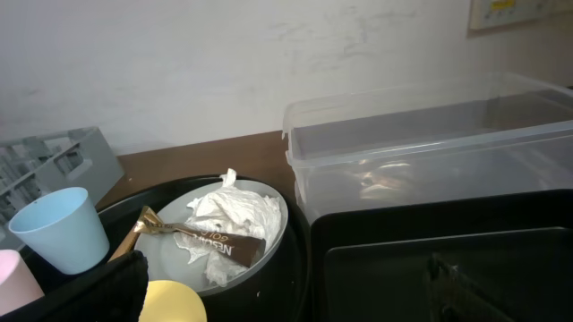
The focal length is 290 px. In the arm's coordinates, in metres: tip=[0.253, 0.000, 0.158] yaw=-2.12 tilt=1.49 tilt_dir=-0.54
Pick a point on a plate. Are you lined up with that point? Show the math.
Plate: pixel (170, 255)
Where the gripper would land if lowered straight down: below the picture
Offset right in the picture ≈ -0.167 m
Offset up in the picture ≈ 0.181 m
Picture right, in the arm's axes = (cos(yaw), sin(yaw)) = (cos(-2.12), sin(-2.12)) = (-0.522, -0.853)
Picture up, in the arm's axes = (-sin(yaw), cos(yaw)) = (0.853, -0.522)
Move = offset right × picture right + offset up × picture up = -0.167 × (-0.522, -0.853) + 0.181 × (0.853, -0.522) = (0.242, 0.048) m
New position = tip + move = (0.253, 0.000) + (0.242, 0.048) = (0.495, 0.048) m
Length of the move = √(0.242² + 0.048²) = 0.247 m
Lined up (within 0.02 m)? 0.247 ≥ 0.02, so no
